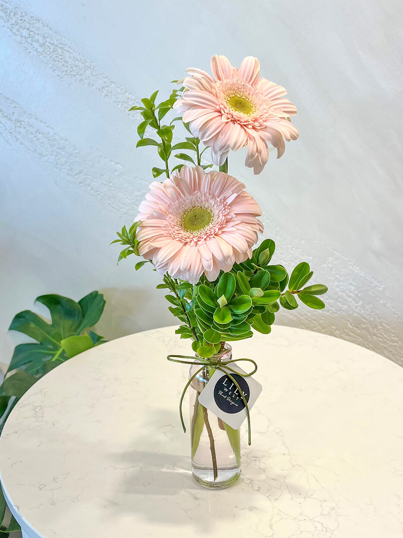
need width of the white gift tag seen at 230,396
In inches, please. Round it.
2 inches
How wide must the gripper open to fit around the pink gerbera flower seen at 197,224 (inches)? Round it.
4 inches
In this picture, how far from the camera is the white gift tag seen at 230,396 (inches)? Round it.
25 inches
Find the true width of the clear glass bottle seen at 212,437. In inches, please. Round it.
2 inches
